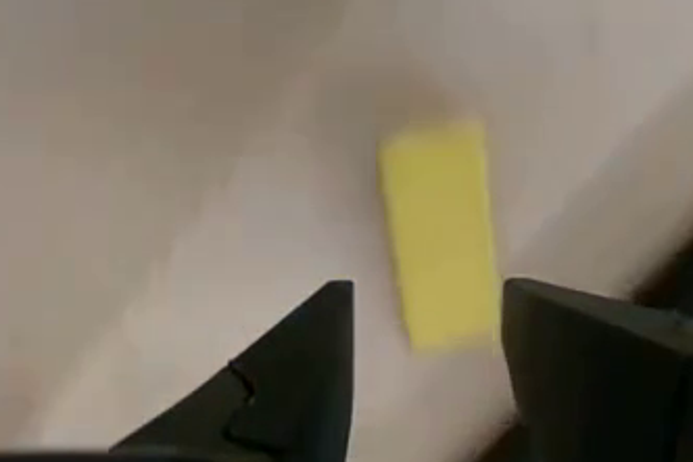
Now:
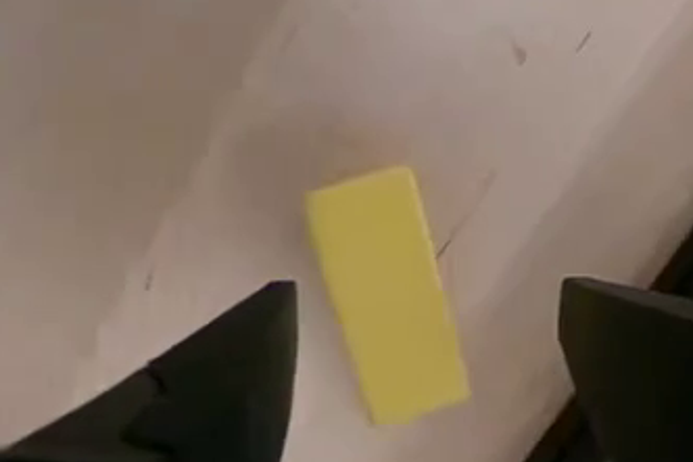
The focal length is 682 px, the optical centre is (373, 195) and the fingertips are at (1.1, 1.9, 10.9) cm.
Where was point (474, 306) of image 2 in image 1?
[517, 253]
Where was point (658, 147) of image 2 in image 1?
out of view
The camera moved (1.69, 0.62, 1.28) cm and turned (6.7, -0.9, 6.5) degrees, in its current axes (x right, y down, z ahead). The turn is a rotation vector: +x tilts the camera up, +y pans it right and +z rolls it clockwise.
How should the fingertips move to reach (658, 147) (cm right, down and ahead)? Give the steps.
In image 1: out of view, so can't triangulate
Depth ≈ 15.0 cm
Right of the camera = (x - centre x) × depth / focal length = (658 - 373) × 15.0 / 682 = 6.3 cm
Down from the camera = (y - centre y) × depth / focal length = (147 - 195) × 15.0 / 682 = -1.1 cm
Offset = (right, down, depth) - fingertips = (6.3, -1.1, 15.0) - (1.1, 1.9, 10.9) = (5.2, -3.0, 4.1) cm
Would the fingertips close on that exact spot? no
